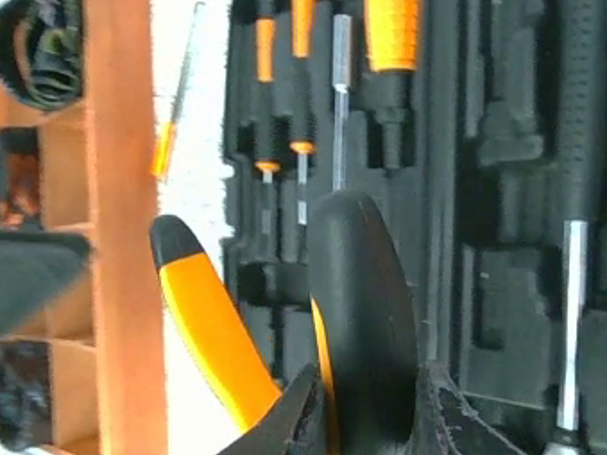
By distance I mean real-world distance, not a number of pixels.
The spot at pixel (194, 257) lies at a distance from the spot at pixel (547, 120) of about 0.14 metres.
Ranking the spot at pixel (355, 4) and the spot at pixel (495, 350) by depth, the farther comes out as the spot at pixel (355, 4).
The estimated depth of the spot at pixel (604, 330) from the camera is 0.23 metres.
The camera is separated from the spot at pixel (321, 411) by 0.11 metres.
